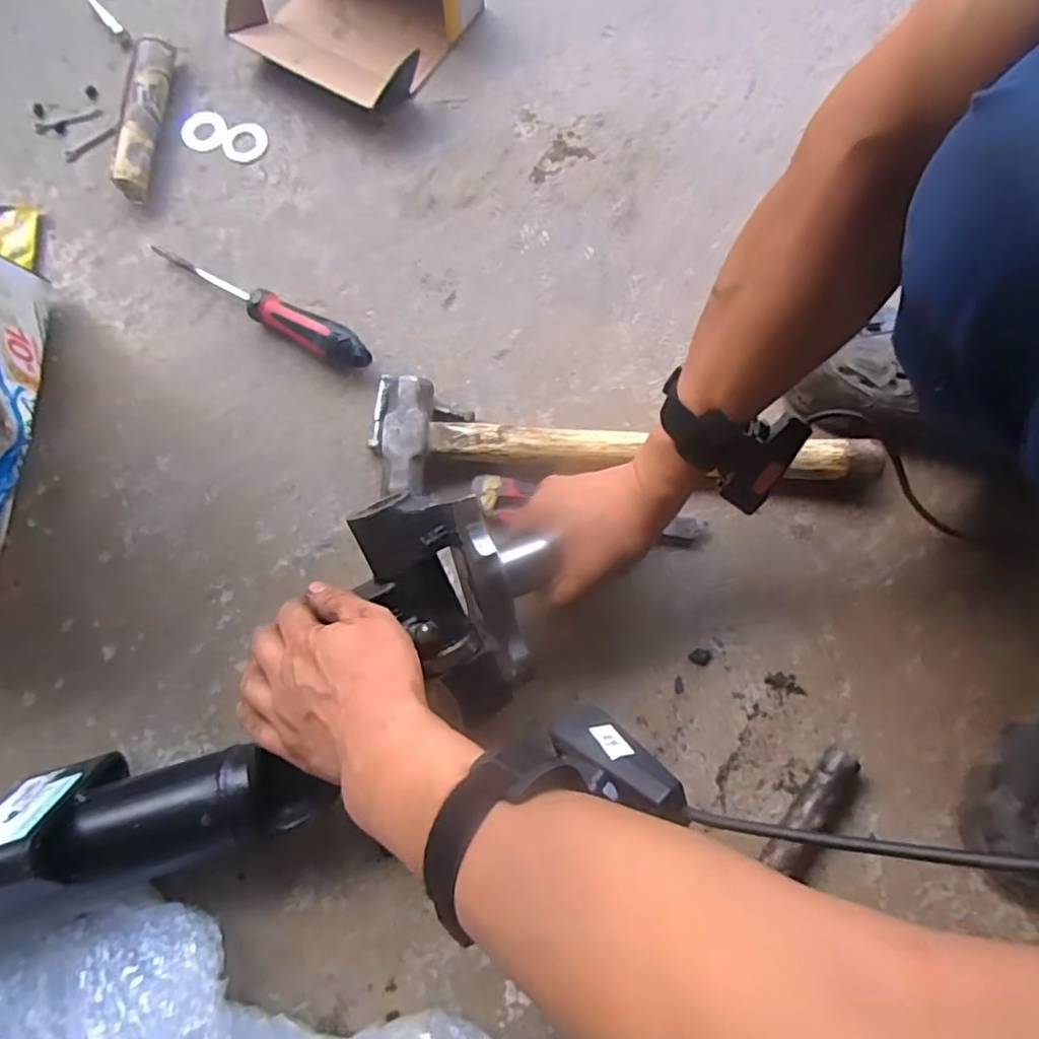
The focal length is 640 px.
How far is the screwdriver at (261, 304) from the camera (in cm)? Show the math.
Edge pixels: (155, 245), (369, 367)
Physical size across the view ≈ 21.6 cm
Apparent size = sqrt((369 - 155)^2 + (367 - 245)^2) = 246 px
Distance = focal length * physical size / apparent size = 640 * 21.6 / 246 = 56.2 cm
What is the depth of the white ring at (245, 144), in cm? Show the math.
Edge pixels: (222, 144), (269, 143)
Physical size across the view ≈ 4.5 cm
Apparent size = sqrt((269 - 222)^2 + (144 - 143)^2) = 47 px
Distance = focal length * physical size / apparent size = 640 * 4.5 / 47 = 61.3 cm
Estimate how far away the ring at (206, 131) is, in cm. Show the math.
Edge pixels: (179, 131), (228, 131)
Physical size across the view ≈ 4.6 cm
Apparent size = 228 - 179 = 49 px
Distance = focal length * physical size / apparent size = 640 * 4.6 / 49 = 60.1 cm
